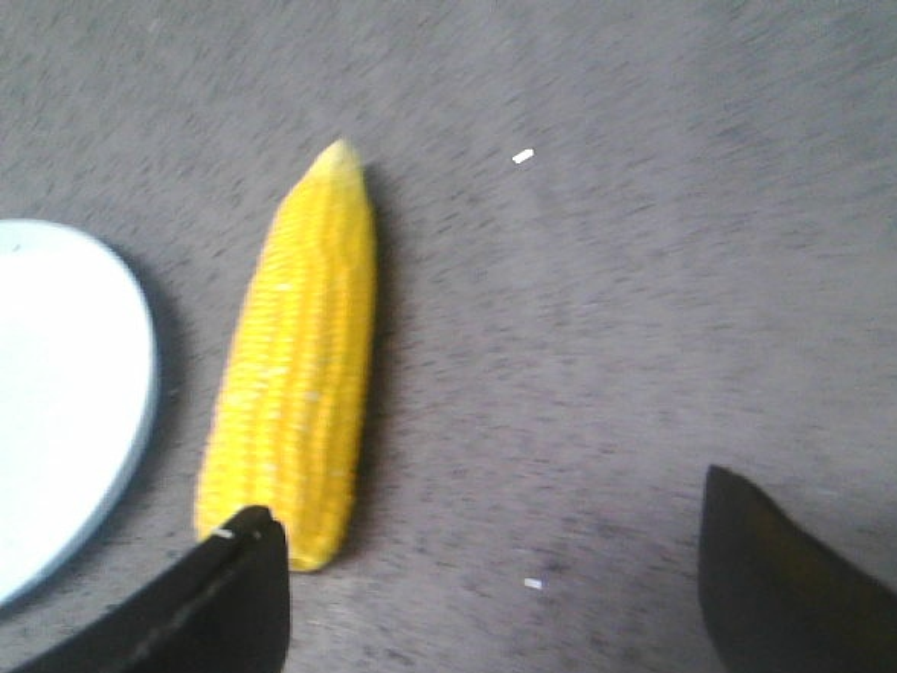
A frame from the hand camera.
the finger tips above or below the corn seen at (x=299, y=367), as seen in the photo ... Below.
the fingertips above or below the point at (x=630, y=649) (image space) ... Above.
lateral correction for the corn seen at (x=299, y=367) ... Left.
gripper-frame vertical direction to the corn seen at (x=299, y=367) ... Down.
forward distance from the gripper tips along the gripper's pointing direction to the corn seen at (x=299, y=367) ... 14.7 centimeters.
